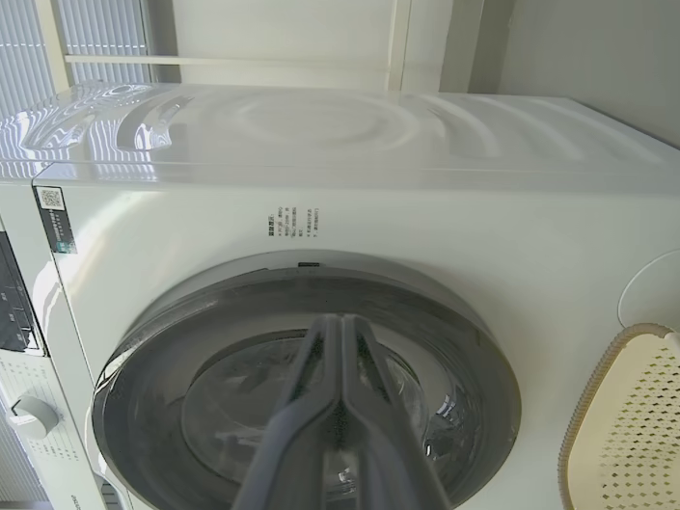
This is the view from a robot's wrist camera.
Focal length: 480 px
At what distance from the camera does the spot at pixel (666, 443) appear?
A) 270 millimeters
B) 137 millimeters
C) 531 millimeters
C) 531 millimeters
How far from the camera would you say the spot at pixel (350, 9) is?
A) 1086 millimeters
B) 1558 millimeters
A) 1086 millimeters
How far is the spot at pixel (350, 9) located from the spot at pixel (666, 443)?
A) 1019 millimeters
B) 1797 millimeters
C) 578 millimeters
A) 1019 millimeters
